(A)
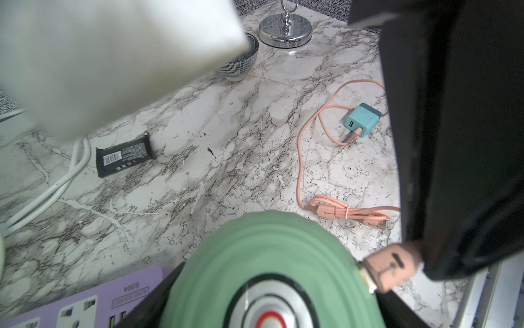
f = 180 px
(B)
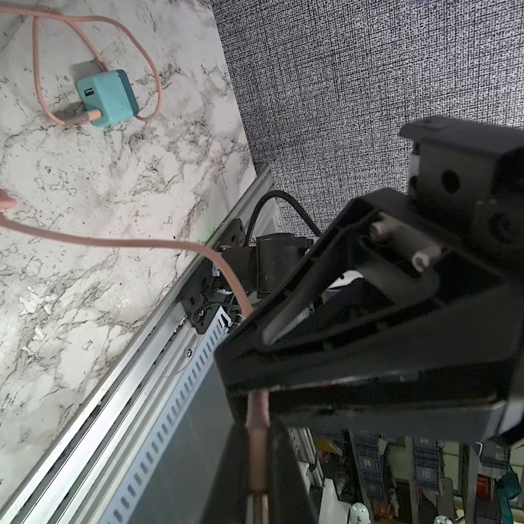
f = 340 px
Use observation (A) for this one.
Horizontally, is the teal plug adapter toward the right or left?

right

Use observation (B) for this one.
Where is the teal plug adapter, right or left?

left

